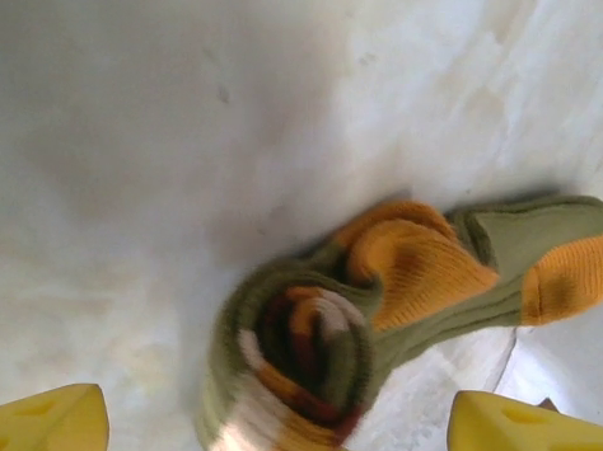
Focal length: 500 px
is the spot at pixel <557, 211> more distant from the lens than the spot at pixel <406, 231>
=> Yes.
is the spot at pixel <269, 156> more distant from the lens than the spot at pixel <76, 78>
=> Yes.
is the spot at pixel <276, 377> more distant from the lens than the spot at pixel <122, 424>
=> No.
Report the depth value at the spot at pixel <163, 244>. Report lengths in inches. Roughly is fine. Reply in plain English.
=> Close to 4 inches.
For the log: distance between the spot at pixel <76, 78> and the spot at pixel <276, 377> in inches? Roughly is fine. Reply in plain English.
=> roughly 3 inches
